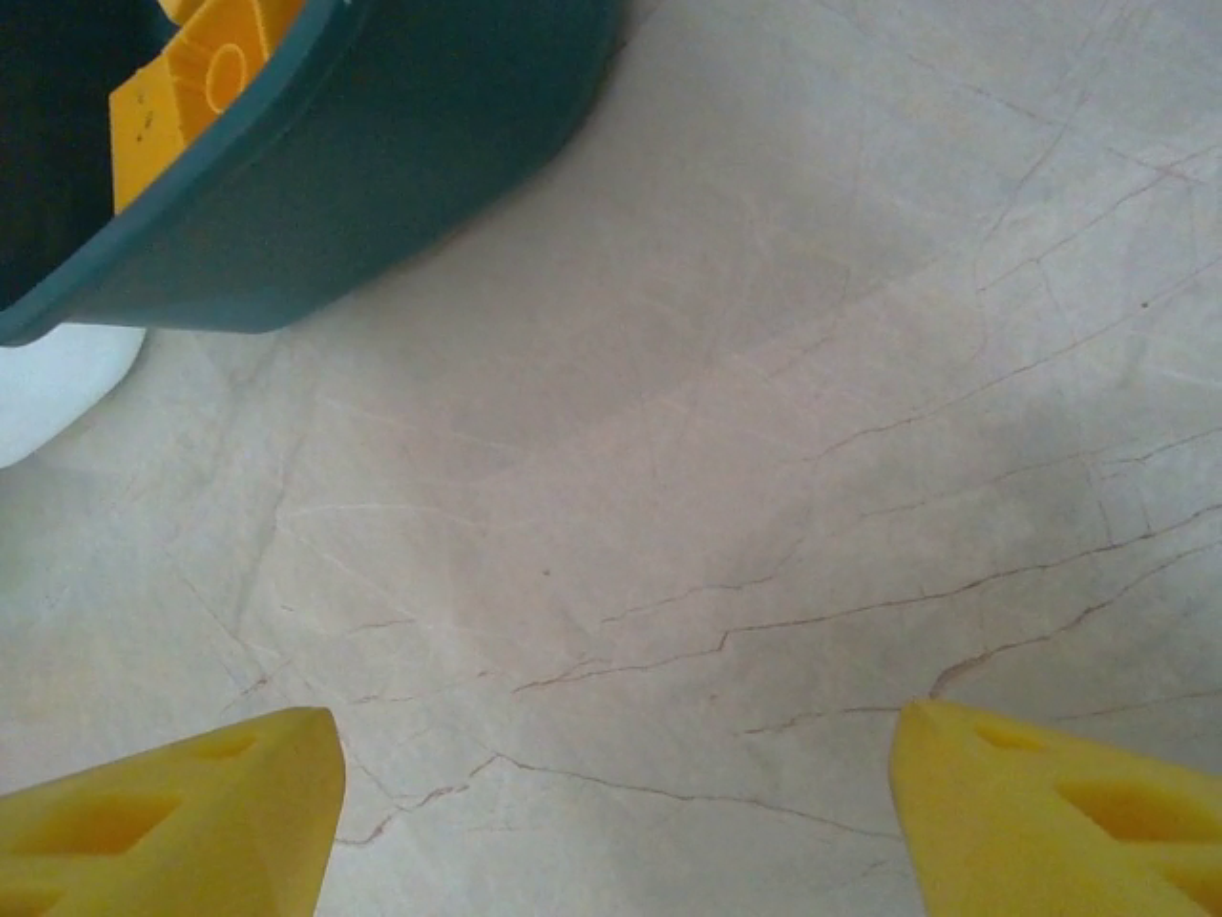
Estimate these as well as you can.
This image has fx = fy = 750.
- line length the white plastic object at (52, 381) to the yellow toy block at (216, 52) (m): 0.110
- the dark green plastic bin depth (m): 0.117
